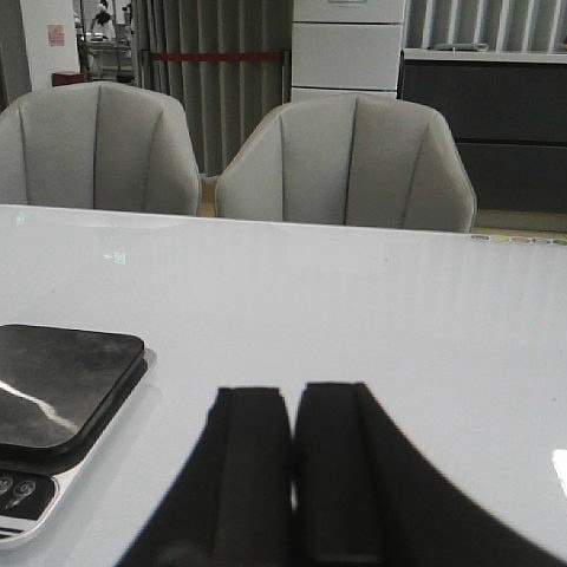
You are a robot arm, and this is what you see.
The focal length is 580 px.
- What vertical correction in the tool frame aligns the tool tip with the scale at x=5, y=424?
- It's 15.0 cm down.
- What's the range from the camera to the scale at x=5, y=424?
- 36.9 cm from the camera.
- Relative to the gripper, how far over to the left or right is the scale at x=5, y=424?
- Estimate: 17.7 cm left.
